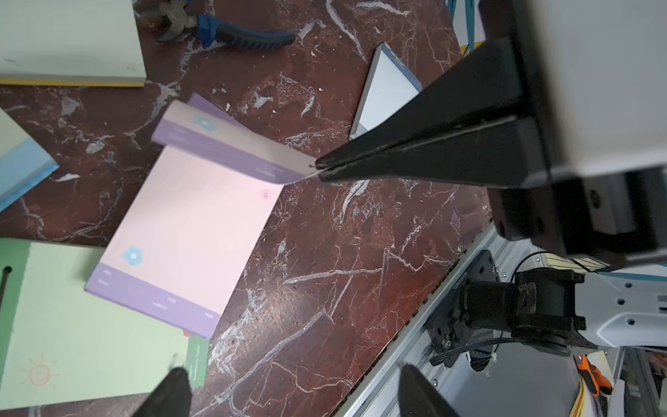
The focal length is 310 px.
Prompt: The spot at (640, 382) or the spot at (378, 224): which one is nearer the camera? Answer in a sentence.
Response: In the comparison between the spot at (640, 382) and the spot at (378, 224), the closer to the camera is the spot at (378, 224).

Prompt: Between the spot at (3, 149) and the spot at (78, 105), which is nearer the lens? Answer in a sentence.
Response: Of the spot at (78, 105) and the spot at (3, 149), nearest the camera position is the spot at (3, 149).

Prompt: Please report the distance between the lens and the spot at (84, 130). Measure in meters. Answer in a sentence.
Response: From the viewpoint of this photo, the spot at (84, 130) is 0.210 m away.

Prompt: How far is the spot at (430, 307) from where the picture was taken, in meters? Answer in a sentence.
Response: From the viewpoint of this photo, the spot at (430, 307) is 0.465 m away.

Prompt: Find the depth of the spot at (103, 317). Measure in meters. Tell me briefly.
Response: The spot at (103, 317) is at a depth of 0.198 m.

